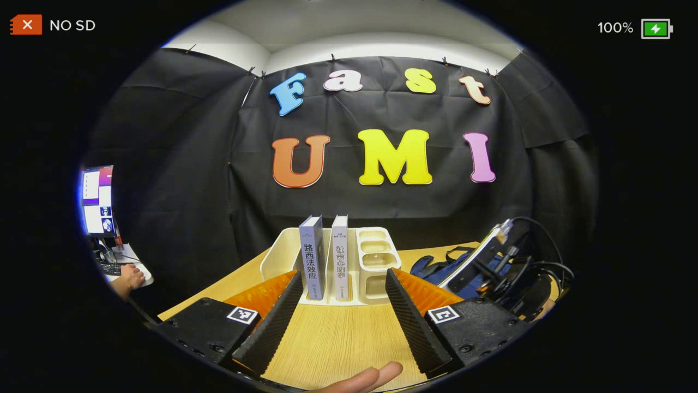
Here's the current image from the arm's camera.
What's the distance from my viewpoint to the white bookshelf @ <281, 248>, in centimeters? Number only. 50.0
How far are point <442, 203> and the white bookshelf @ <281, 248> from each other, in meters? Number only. 0.729
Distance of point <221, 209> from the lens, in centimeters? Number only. 76.1
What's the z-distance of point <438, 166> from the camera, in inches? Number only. 29.6
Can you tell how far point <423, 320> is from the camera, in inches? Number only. 2.5
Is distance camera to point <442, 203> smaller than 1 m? Yes
